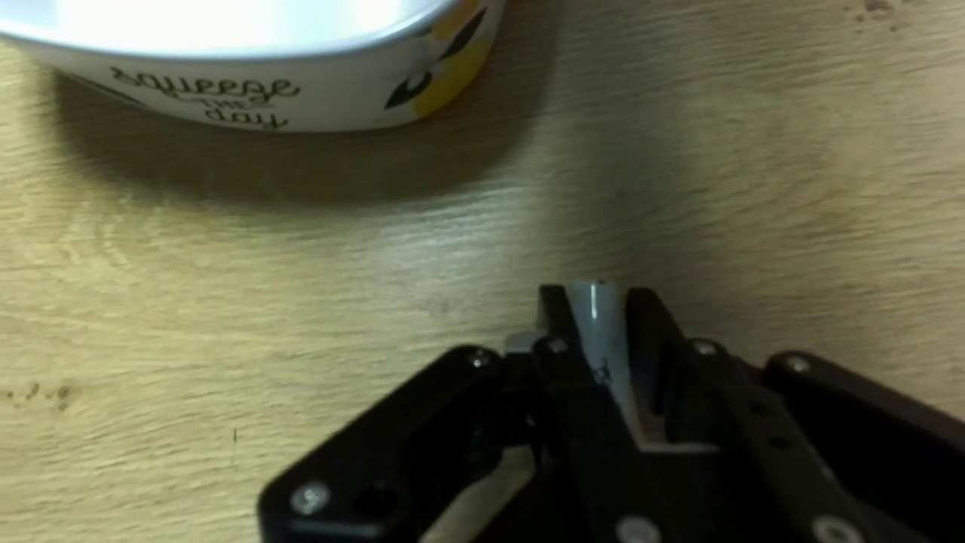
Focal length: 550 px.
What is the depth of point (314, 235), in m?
0.187
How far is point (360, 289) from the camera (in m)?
0.184
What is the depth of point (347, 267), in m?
0.185
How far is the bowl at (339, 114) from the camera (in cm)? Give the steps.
True size ≈ 12.1 cm
Opposite edges: (50, 66), (481, 66)
Apparent size = 481 - 50 = 431 px
Depth = focal length · true size / apparent size = 550 · 12.1 / 431 = 15.4 cm
